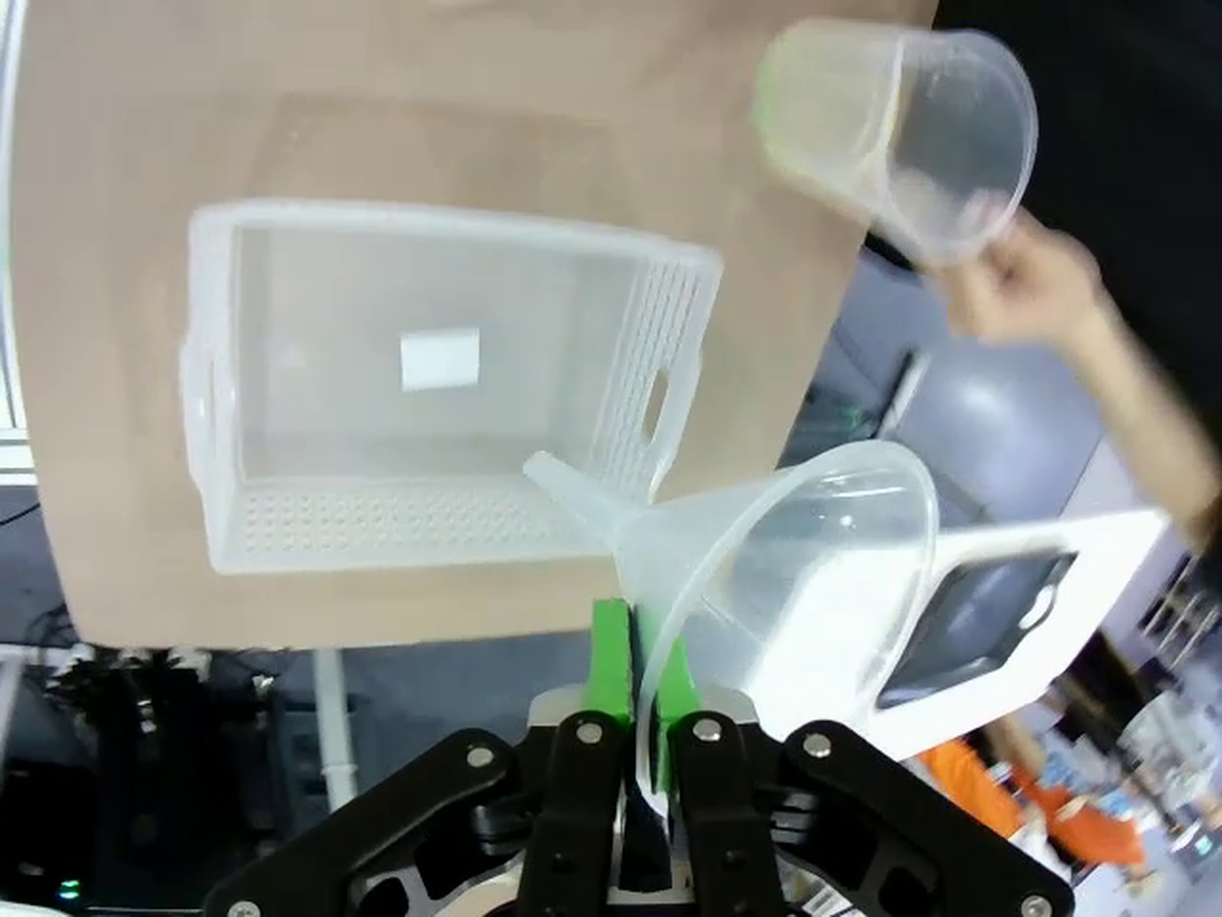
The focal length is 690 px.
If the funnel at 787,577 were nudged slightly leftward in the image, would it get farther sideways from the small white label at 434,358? no
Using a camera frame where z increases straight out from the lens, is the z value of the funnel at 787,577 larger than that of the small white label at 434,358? no
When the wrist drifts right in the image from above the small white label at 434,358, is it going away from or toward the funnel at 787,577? toward
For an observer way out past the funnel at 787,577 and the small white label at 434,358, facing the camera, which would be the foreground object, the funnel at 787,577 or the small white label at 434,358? the small white label
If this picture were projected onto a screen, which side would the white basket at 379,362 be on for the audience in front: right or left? left
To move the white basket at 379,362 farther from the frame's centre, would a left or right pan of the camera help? right
